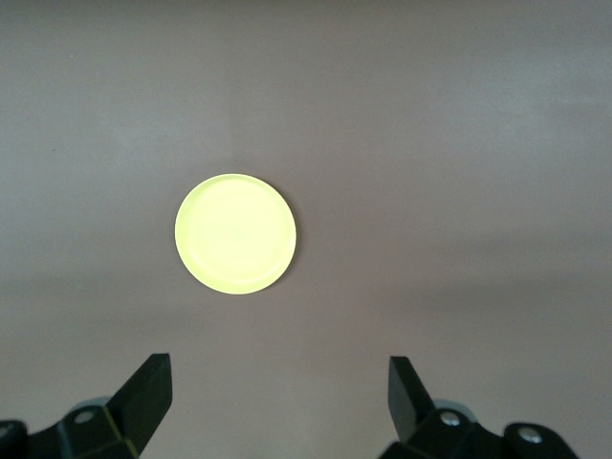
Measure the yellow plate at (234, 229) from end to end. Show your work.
Actual size ≈ 18.3 cm
Edges: (235, 174), (235, 294)
Size in the image = 294 - 174 = 120 px
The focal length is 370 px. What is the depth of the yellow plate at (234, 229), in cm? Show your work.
Distance from the camera = focal length × actual size / size in the image = 370 × 18.3 / 120 = 56.4 cm
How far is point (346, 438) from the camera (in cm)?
61.2
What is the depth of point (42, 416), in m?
0.634
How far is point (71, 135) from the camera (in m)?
0.563
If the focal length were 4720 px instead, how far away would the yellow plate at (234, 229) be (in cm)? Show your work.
Distance from the camera = focal length × actual size / size in the image = 4720 × 18.3 / 120 = 719.8 cm
